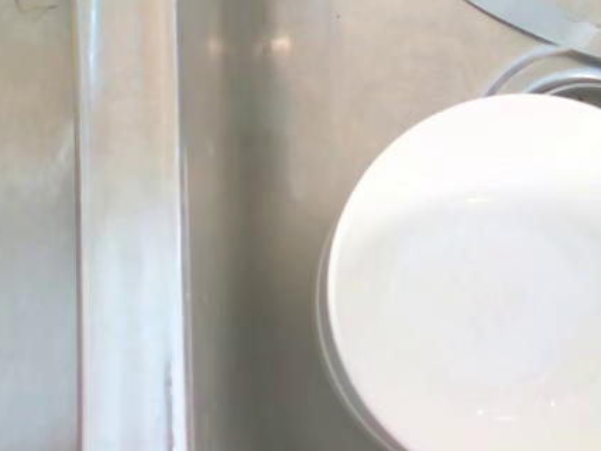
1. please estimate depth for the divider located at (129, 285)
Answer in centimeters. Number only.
22.5
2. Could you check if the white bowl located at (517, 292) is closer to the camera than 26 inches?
yes
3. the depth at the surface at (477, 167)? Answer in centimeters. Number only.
33.4
